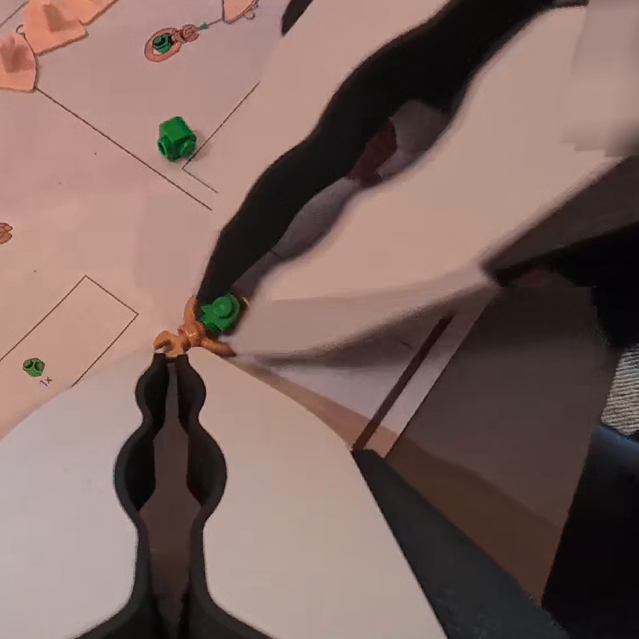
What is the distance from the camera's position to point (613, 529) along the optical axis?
282mm

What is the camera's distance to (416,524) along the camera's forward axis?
0.280 ft

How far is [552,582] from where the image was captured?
265mm

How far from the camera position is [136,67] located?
17.6cm

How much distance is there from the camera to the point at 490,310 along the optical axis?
175 mm

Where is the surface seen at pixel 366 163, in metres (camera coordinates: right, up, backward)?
(0.009, 0.039, -0.173)

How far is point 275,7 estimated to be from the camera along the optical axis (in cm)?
19.6

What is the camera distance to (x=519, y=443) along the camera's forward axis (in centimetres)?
16.3

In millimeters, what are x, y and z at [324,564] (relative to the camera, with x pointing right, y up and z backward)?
(0, -31, -76)

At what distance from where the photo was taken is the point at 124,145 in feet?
0.541

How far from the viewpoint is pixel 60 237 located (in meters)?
0.149

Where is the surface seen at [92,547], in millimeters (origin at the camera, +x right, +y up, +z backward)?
(-30, -30, -71)
